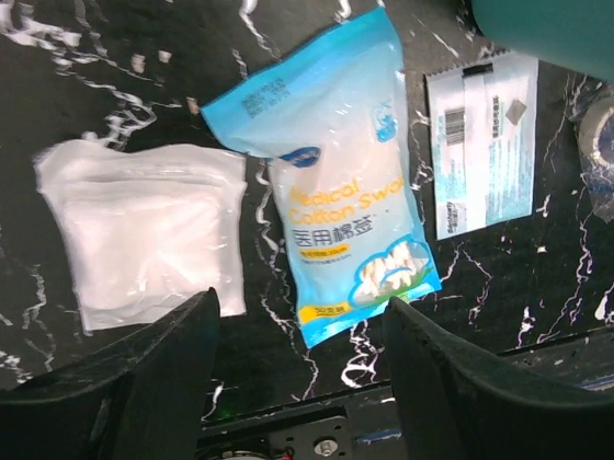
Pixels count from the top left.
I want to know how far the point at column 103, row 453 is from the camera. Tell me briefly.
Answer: Maybe 6.5 centimeters.
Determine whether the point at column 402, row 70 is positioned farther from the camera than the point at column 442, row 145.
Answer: nope
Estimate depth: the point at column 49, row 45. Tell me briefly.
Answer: Close to 17.9 centimeters.
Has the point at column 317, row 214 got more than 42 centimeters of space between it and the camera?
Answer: nope
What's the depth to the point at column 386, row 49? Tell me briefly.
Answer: Looks like 19.3 centimeters.
